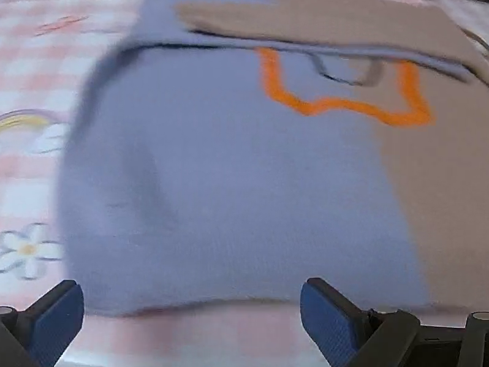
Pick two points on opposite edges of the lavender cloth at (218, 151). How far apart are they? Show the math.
True span: about 20.2 cm
Edges: (73, 127), (388, 181)
Span in the image = sqrt((388 - 73)^2 + (181 - 127)^2) = 320 px
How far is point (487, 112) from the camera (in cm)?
32.8
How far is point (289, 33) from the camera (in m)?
0.373
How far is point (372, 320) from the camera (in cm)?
9.7
